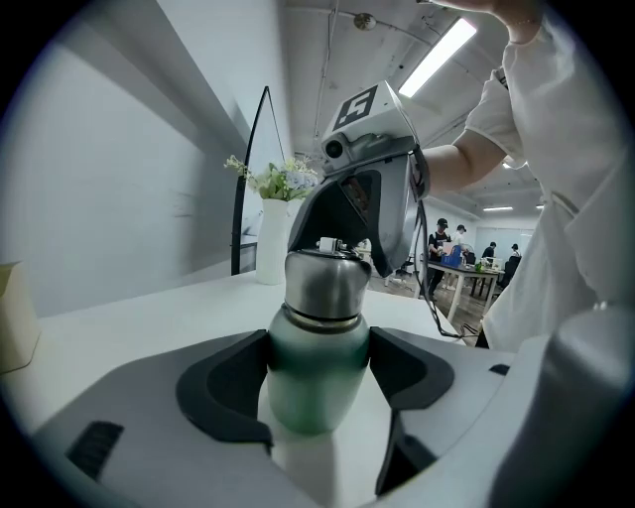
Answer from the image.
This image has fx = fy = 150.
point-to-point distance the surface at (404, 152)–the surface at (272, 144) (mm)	1215
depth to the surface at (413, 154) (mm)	99
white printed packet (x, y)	No white printed packet in this image.
